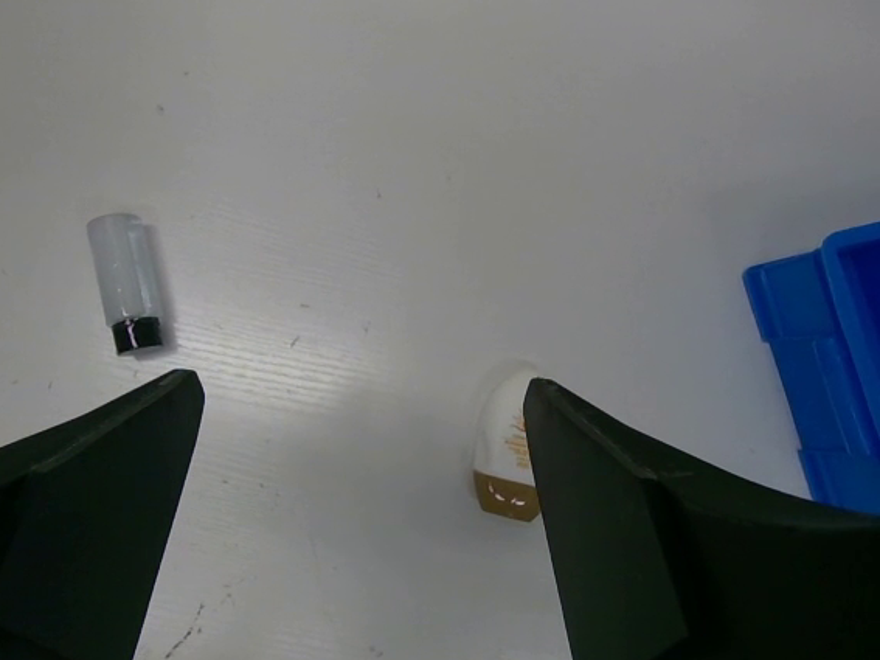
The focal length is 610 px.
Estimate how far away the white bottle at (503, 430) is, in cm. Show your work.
Physical span ~ 8.7 cm
Edges: (502, 382), (506, 517)
Span in the image = sqrt((506 - 502)**2 + (517 - 382)**2) = 135 px
Distance = focal length * physical span / span in the image = 610 * 8.7 / 135 = 39.3 cm
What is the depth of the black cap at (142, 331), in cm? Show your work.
Physical span ~ 2.8 cm
Edges: (115, 338), (160, 328)
Span in the image = sqrt((160 - 115)**2 + (338 - 328)**2) = 46 px
Distance = focal length * physical span / span in the image = 610 * 2.8 / 46 = 37.1 cm
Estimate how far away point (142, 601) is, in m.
0.117
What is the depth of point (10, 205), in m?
0.421
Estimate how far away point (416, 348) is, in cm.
42.5
